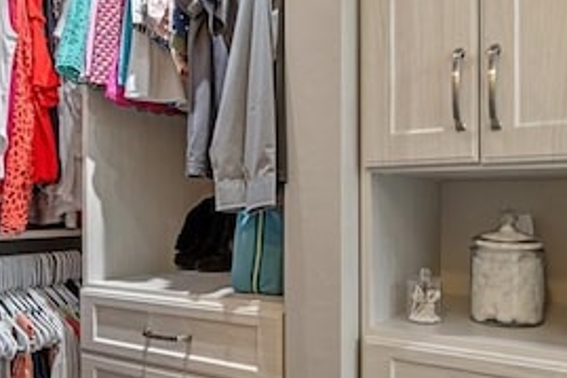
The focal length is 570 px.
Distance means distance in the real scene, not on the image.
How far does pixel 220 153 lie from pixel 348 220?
0.33 m

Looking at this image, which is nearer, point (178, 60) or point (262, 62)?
point (262, 62)

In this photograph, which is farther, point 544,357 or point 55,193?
point 55,193

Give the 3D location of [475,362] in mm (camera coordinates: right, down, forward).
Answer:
(343, 308, 1009)

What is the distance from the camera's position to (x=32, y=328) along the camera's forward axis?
1.58m

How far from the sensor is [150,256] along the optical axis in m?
1.82

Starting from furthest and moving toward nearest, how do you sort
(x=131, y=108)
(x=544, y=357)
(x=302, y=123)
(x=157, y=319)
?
1. (x=131, y=108)
2. (x=157, y=319)
3. (x=302, y=123)
4. (x=544, y=357)

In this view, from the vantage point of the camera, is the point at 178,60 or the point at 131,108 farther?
the point at 131,108

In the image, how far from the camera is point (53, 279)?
71.1 inches

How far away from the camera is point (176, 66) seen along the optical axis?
147 centimetres

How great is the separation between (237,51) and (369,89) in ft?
1.04

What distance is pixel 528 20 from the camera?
986mm

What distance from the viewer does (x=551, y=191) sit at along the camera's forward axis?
4.32 ft

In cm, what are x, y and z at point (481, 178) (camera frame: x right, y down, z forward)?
(48, -2, 137)

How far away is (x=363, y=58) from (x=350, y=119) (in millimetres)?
129

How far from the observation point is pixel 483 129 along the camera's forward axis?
103 cm

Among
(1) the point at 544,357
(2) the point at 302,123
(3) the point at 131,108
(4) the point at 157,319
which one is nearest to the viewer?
(1) the point at 544,357

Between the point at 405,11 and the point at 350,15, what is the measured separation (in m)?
0.11

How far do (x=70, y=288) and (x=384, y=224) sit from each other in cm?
111

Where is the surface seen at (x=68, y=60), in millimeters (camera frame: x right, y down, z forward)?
(-539, -323, 1467)

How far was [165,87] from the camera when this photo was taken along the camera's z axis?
149 centimetres

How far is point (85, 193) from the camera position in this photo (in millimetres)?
1647

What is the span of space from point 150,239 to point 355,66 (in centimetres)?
96
